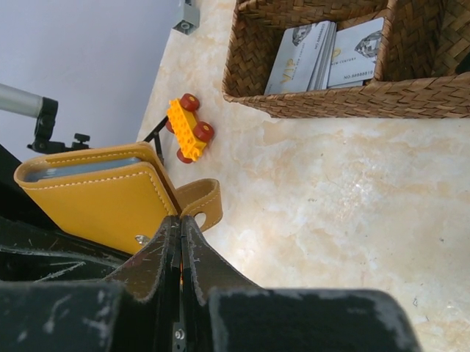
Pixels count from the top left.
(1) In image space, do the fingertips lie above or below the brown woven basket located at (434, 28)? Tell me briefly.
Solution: In the 2D image, the fingertips are below the brown woven basket located at (434, 28).
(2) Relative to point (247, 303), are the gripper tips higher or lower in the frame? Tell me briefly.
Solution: The gripper tips are higher in the frame.
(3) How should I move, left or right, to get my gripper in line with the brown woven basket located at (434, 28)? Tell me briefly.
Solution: Hmm, right.
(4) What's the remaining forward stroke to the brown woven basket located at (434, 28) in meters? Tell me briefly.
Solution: 0.147m.
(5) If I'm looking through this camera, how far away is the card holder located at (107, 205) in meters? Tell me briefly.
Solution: Somewhere near 0.153m.
